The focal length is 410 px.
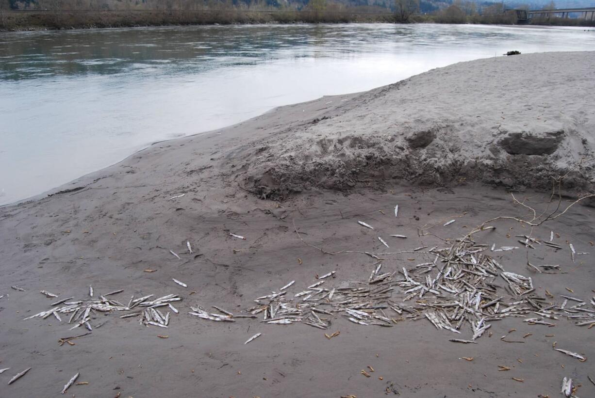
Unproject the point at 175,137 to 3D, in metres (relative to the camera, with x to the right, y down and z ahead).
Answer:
(-2.51, -1.26, 8.44)

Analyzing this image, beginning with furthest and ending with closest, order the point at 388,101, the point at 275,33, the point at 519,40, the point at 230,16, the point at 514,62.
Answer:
1. the point at 230,16
2. the point at 275,33
3. the point at 519,40
4. the point at 514,62
5. the point at 388,101

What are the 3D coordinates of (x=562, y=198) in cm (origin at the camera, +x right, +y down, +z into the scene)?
(298, -1, 459)

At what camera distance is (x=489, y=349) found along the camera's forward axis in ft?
9.29

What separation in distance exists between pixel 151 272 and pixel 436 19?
67.1 m

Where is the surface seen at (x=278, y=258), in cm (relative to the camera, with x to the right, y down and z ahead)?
(-19, 60, 413)

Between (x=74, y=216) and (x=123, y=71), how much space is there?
12.6 m

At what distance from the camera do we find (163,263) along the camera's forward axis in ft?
13.8

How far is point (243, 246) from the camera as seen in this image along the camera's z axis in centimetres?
430

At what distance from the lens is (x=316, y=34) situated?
36375 millimetres

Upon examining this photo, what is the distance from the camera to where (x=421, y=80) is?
8.45 meters

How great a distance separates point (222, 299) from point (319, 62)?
16546mm

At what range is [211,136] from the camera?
8117 mm

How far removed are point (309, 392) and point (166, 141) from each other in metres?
6.70

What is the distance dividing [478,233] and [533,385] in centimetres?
196

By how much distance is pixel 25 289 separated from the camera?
396 centimetres

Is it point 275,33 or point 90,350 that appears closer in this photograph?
point 90,350

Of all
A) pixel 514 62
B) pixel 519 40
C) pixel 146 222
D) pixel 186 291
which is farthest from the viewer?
pixel 519 40

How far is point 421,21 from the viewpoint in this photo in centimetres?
6038

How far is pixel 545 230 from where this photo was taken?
13.9ft

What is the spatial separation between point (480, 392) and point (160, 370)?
6.90 feet

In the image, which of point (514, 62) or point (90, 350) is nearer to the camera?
point (90, 350)

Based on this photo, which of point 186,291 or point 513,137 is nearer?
point 186,291
